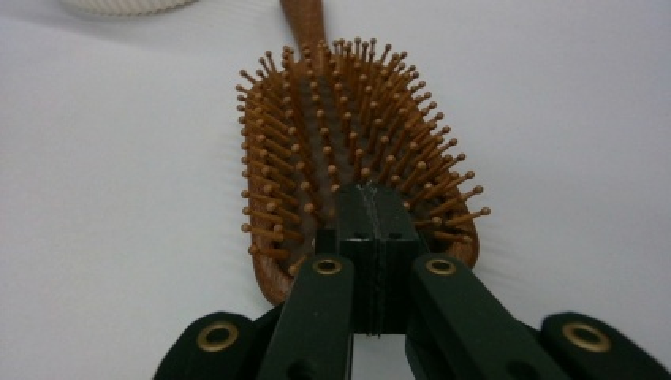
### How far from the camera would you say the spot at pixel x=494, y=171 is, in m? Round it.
0.16 m

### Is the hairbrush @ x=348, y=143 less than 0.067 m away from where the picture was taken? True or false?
false

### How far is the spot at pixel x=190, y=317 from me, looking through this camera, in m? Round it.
0.13 m

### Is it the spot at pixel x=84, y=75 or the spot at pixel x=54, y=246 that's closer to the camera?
the spot at pixel x=54, y=246

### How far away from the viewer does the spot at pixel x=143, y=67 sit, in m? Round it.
0.22 m

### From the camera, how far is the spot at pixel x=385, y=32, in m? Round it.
0.23 m

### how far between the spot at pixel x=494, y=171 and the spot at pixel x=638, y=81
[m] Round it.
0.12 m

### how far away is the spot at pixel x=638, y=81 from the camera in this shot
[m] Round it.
0.19 m

